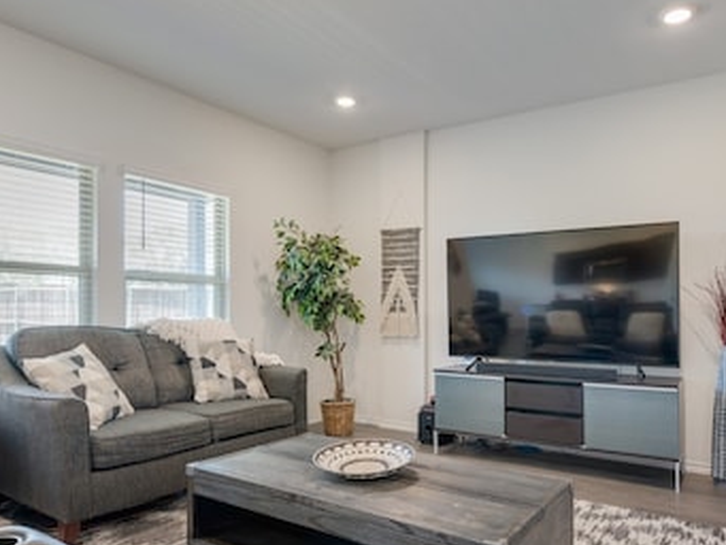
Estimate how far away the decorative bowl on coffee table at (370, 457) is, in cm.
206.6
